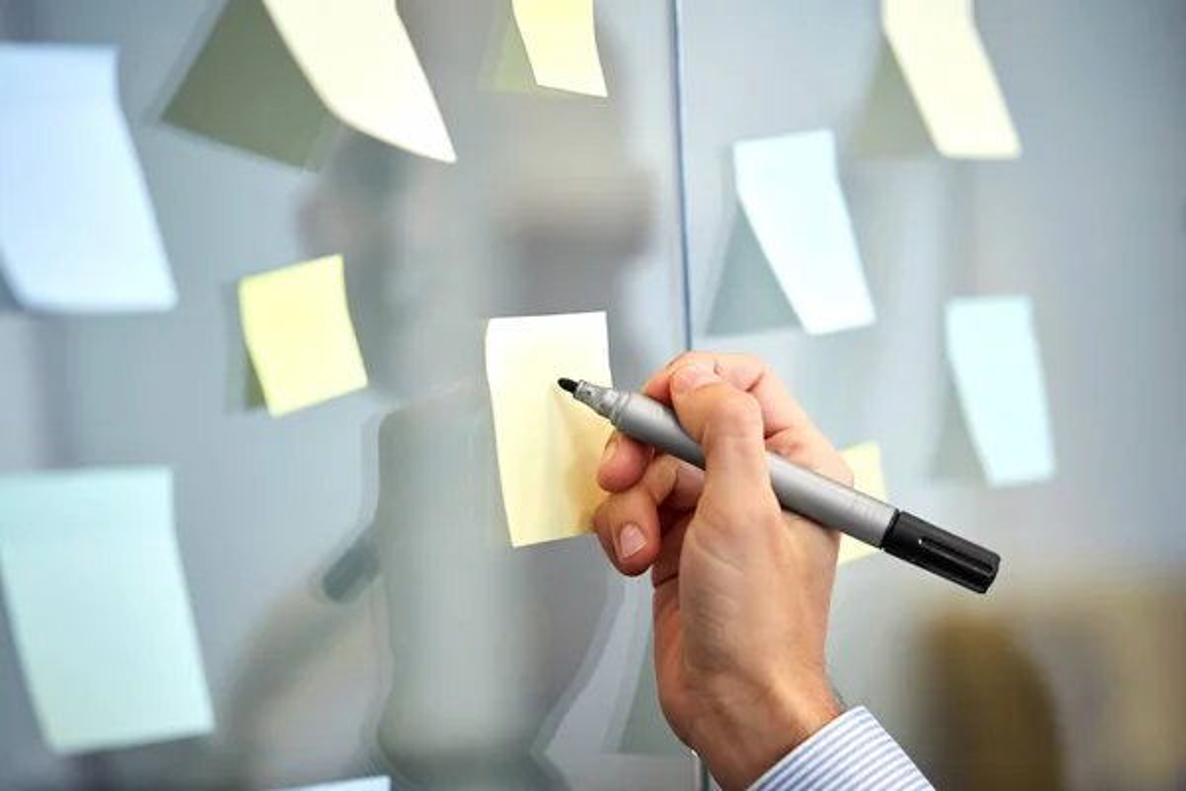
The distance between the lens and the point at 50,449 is 0.345 metres.
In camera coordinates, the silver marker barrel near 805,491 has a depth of 0.334 metres.
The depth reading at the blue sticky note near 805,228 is 0.418 metres.
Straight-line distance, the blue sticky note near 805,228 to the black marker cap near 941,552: 0.140 metres.
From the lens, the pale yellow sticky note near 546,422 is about 0.365 metres away.
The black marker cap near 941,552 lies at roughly 0.335 metres from the camera.
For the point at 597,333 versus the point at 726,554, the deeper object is the point at 597,333.
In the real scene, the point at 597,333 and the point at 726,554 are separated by 0.102 metres, point to point.
